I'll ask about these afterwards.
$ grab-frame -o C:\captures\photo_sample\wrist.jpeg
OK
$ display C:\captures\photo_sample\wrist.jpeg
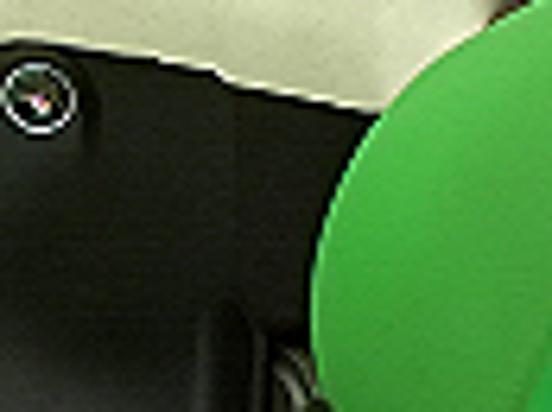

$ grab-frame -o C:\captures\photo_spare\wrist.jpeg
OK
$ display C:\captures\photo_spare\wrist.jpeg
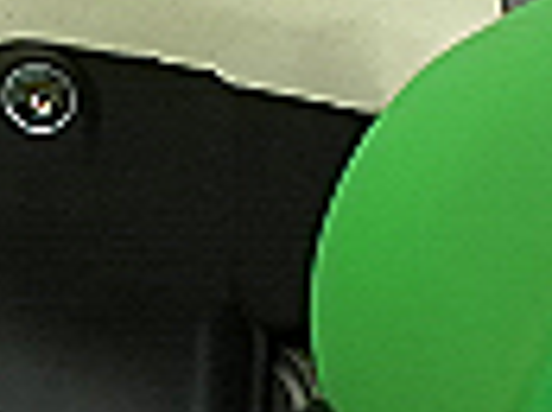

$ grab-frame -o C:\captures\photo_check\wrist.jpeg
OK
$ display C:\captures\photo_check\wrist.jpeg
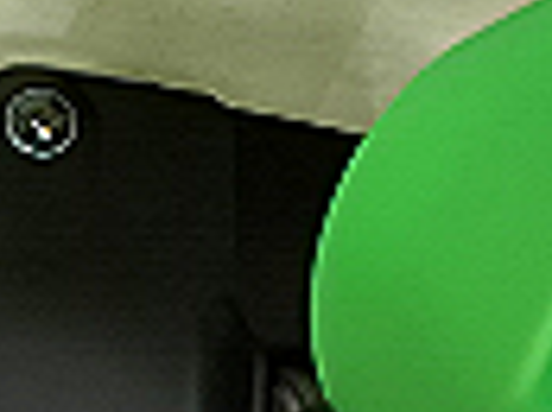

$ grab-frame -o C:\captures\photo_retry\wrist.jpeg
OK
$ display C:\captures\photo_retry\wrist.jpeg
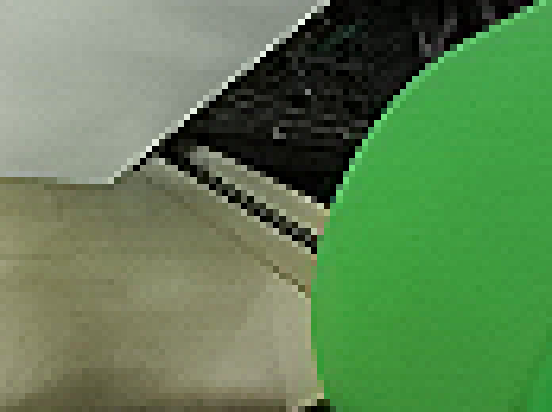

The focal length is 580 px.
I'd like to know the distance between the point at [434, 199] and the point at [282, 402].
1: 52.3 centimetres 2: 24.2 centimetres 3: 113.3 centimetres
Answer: 3
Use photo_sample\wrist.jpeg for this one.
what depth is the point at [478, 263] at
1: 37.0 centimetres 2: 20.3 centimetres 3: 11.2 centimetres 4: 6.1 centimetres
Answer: 3
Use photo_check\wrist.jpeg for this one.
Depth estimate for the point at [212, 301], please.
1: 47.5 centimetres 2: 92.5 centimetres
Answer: 1
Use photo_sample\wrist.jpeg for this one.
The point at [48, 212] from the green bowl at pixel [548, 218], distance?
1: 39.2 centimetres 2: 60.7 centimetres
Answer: 1
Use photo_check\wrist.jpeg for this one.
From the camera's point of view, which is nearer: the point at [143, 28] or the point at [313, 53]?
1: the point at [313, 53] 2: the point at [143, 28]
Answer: 2
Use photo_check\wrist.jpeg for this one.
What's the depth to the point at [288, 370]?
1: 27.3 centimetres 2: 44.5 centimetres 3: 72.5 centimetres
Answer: 2
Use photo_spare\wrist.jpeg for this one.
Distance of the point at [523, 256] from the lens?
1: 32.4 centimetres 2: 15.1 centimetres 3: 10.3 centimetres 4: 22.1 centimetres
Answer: 3
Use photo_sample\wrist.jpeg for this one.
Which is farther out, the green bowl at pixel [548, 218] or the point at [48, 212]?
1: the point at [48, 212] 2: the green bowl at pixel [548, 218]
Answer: 1
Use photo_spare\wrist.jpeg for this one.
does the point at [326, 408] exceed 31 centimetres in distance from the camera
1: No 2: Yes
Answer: 1
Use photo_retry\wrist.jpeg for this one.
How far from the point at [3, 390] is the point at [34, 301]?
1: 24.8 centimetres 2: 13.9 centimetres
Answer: 2
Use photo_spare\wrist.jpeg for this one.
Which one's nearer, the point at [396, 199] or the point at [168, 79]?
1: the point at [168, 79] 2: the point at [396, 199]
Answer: 2
